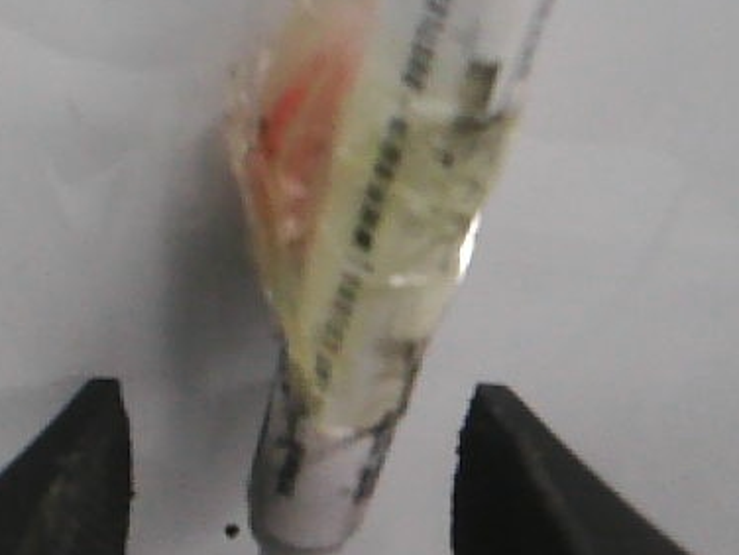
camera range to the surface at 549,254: 13.5 cm
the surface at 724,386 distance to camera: 16.6 cm
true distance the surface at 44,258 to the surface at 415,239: 4.4 cm
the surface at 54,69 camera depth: 9.8 cm
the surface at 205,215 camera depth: 11.5 cm
